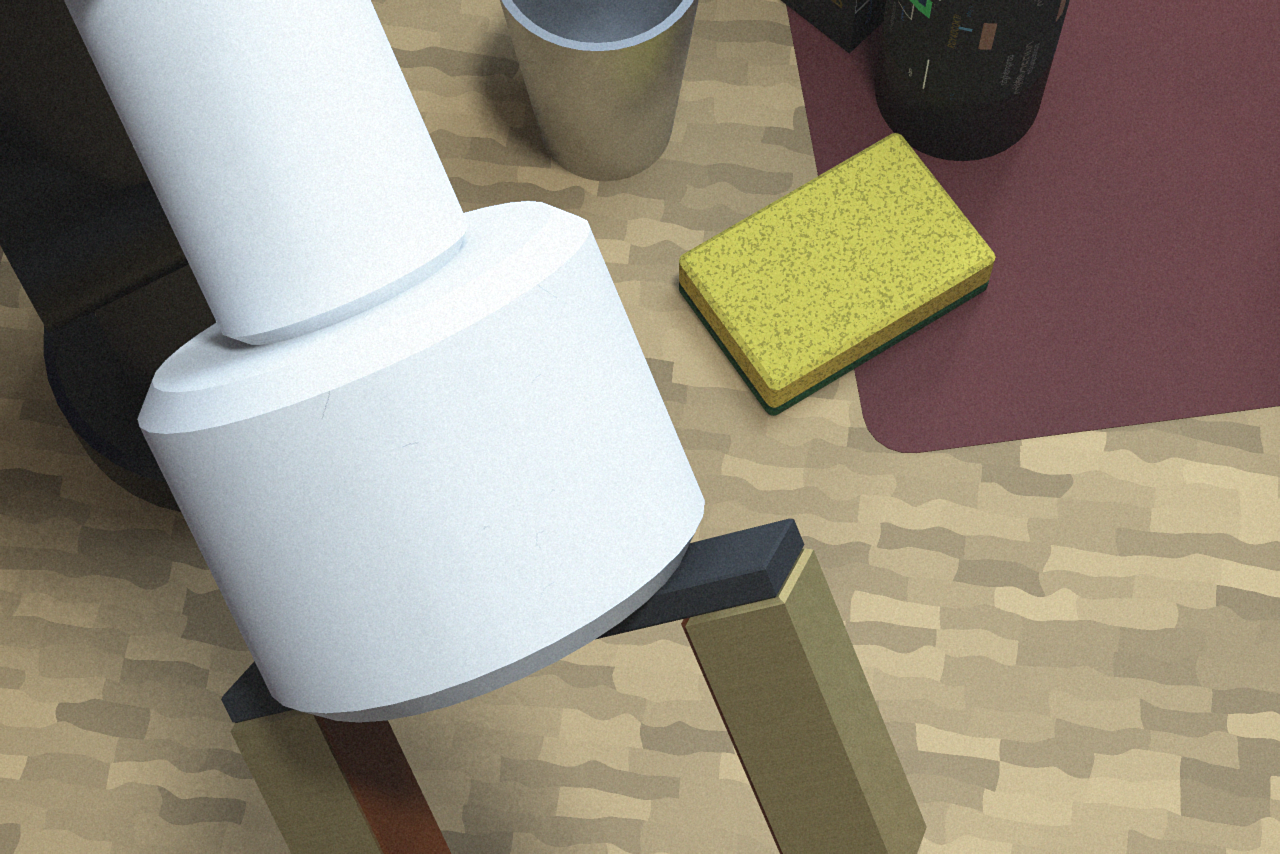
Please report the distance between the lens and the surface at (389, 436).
0.367 metres
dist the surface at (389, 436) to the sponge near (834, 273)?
0.446 metres
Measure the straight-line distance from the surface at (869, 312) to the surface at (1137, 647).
0.141 metres
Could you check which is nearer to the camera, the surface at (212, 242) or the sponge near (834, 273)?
The surface at (212, 242)
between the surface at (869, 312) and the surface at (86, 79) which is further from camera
The surface at (869, 312)
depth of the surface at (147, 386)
0.762 metres
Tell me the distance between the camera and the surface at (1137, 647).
0.771 metres
